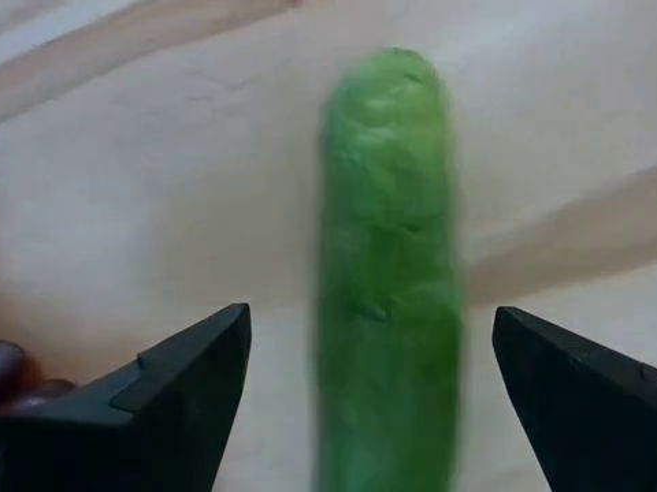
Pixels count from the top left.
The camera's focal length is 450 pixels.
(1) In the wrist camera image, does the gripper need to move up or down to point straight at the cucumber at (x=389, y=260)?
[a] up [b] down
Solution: a
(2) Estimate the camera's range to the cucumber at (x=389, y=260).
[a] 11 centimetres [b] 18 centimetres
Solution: a
